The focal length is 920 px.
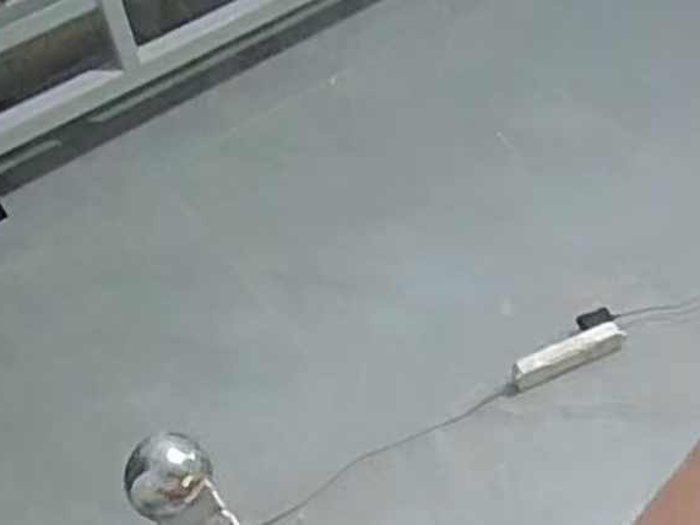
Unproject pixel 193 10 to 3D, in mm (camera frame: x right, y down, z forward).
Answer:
(-372, -597, 2199)

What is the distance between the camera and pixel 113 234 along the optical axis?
1.757m

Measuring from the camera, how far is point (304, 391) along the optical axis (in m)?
1.576

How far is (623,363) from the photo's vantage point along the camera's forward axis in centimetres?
150.2

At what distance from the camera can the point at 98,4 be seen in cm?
175.3

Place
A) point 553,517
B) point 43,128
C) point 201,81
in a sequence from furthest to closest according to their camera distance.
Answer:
point 201,81 > point 43,128 > point 553,517

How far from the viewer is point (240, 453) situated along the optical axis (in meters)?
1.482

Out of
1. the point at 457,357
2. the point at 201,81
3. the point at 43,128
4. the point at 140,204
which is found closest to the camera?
the point at 457,357

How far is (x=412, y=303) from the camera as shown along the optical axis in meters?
1.663

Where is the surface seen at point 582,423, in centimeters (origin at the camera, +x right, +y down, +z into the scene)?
(37.1, 25.7, 146.2)

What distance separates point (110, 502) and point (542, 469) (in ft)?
2.227

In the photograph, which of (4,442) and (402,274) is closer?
(4,442)

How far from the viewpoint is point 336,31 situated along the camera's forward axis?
2.268 metres

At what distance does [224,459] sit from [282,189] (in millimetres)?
567

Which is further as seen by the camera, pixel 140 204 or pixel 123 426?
pixel 140 204

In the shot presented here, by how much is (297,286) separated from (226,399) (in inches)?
10.53

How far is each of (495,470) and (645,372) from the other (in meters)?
0.296

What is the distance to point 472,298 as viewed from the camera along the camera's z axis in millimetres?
1661

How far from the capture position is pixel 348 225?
5.731ft

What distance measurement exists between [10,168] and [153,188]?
1.349 ft

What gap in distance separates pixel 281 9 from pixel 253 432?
1.206 meters

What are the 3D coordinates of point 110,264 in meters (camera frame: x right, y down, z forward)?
(-0.445, 0.003, 1.731)

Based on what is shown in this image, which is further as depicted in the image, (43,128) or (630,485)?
(43,128)
